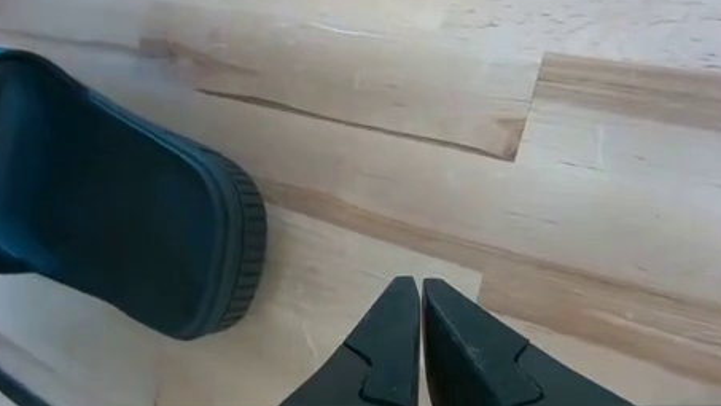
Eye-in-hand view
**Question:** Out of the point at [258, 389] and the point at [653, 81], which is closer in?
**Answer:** point at [653, 81]

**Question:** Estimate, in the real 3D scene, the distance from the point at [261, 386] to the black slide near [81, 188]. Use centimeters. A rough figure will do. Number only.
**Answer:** 13

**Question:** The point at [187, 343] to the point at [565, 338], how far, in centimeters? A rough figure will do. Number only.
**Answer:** 18

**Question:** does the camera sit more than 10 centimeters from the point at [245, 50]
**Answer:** yes

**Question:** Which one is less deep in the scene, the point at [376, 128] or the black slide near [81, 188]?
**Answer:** point at [376, 128]

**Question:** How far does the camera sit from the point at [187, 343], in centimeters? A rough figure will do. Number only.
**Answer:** 26

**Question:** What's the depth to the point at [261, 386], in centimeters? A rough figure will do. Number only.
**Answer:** 24

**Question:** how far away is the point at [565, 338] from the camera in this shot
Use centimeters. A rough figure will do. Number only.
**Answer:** 18

